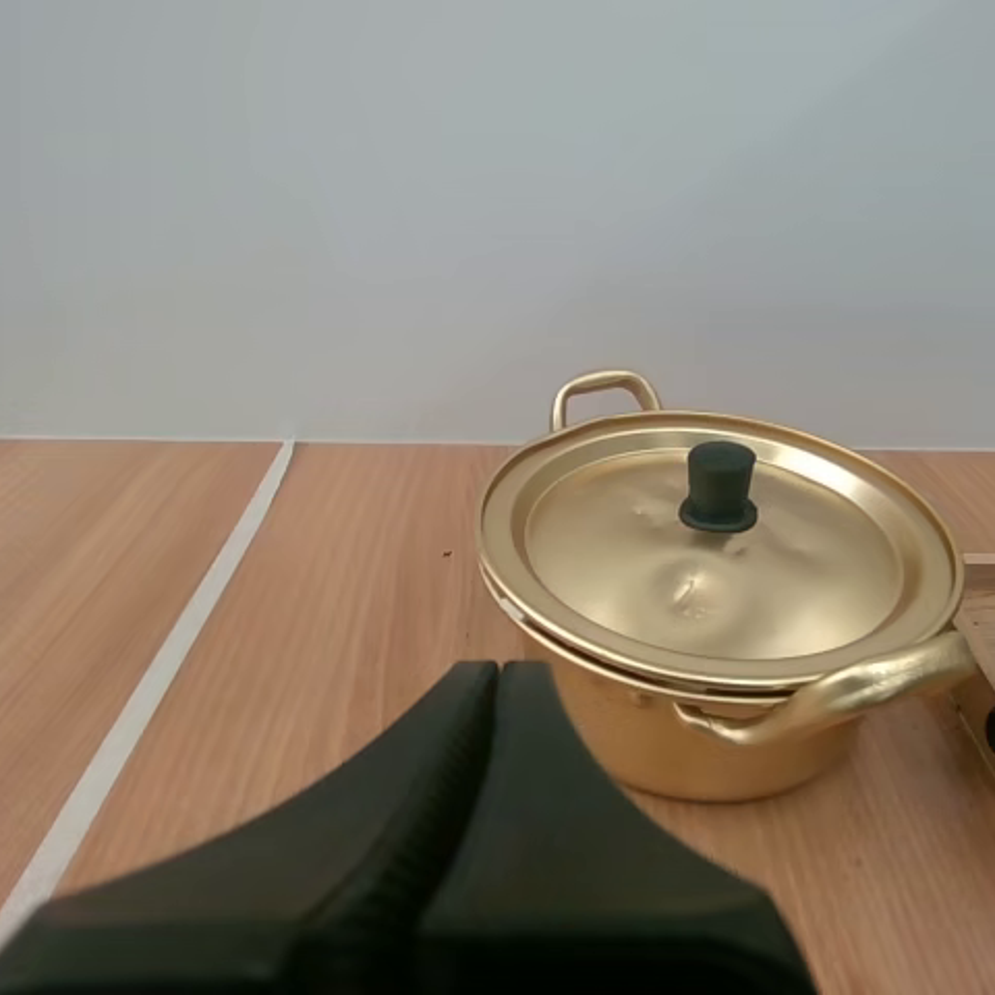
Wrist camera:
For a two-finger grasp, how wide is the black knob at (720, 506)? [cm] -> 2.0 centimetres
From the camera, how far is the black knob at (720, 506)? [cm] -> 27.8 centimetres
How far is the gold pot at (728, 581) away from the black knob at (720, 506)? [cm] -> 2.9 centimetres
Measure longest side of the black knob at (720, 506). [cm] -> 3.1 centimetres
What distance is the gold pot at (728, 581) from the camera at? [cm] -> 26.2 centimetres
